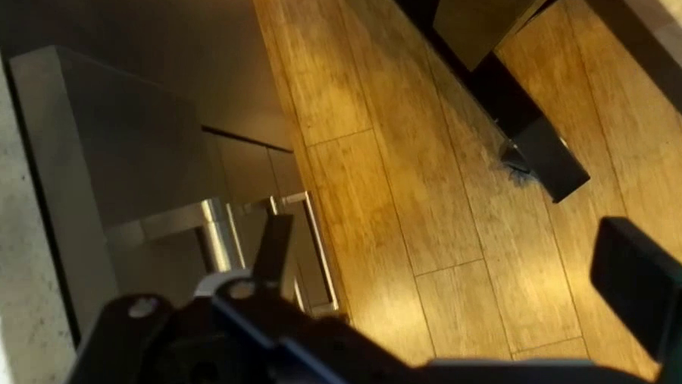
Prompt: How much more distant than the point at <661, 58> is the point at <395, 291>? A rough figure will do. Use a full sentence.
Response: Subtracting the depth of the point at <661, 58> from that of the point at <395, 291> gives 27 inches.

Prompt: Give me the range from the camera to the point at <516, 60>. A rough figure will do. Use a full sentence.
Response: Relative to the camera, the point at <516, 60> sits at a depth of 41 inches.

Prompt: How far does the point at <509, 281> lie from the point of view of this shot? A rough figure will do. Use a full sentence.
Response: Relative to the camera, the point at <509, 281> sits at a depth of 41 inches.

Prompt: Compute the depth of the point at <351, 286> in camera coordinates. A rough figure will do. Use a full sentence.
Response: The point at <351, 286> is at a depth of 42 inches.

